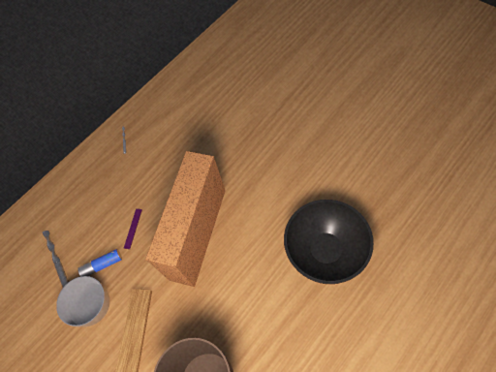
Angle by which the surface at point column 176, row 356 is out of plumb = 4 deg
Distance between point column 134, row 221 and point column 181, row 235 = 7.4 inches
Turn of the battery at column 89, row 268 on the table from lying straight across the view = 26 deg
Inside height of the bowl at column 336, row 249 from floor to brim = 1.6 inches
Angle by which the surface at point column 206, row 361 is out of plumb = 90 deg
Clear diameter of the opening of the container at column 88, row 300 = 3.0 inches
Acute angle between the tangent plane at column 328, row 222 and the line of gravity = 54 deg
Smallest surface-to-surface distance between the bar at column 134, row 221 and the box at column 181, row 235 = 3.4 inches
